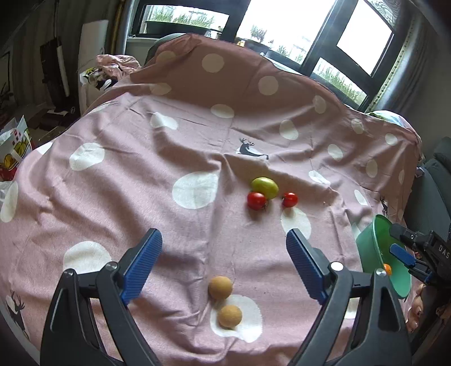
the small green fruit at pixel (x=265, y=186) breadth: 1 inch
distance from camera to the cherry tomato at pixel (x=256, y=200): 10 inches
